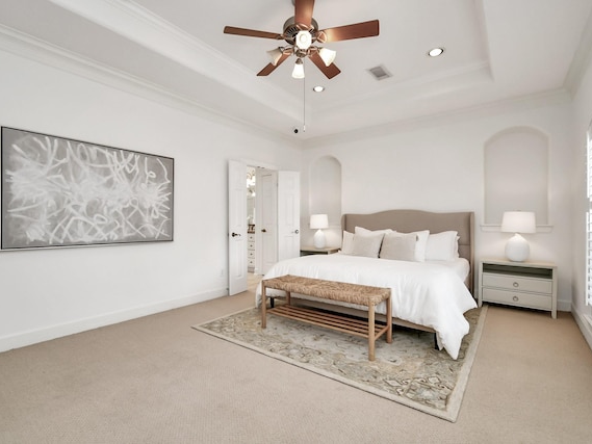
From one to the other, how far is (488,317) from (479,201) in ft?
5.72

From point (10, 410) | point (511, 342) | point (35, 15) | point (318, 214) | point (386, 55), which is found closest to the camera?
point (10, 410)

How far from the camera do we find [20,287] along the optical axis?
286 centimetres

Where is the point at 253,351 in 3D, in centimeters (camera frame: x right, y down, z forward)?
(-38, 116, 275)

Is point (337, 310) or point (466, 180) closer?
point (337, 310)

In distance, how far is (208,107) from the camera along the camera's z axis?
4.48 metres

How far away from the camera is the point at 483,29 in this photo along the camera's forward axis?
2.90m

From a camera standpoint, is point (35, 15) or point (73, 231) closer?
point (35, 15)

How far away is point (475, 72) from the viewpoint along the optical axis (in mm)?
3818

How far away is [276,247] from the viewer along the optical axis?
588 centimetres

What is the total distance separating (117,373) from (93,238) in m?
1.59

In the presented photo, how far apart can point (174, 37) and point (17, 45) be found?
136 cm

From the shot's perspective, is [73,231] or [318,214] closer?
[73,231]

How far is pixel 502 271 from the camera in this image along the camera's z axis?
423 cm

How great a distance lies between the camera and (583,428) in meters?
1.71

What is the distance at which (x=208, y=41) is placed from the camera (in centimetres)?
327

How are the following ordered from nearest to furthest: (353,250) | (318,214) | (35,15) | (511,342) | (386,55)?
(35,15) < (511,342) < (386,55) < (353,250) < (318,214)

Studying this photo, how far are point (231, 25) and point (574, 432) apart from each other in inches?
156

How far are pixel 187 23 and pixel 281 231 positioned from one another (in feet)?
11.6

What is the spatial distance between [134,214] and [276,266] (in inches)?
71.1

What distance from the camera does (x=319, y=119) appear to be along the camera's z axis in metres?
5.21

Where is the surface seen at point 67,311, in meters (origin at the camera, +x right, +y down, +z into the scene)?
(-2.32, 0.91, 3.14)

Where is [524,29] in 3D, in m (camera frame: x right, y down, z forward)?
(1.98, -1.67, 2.69)
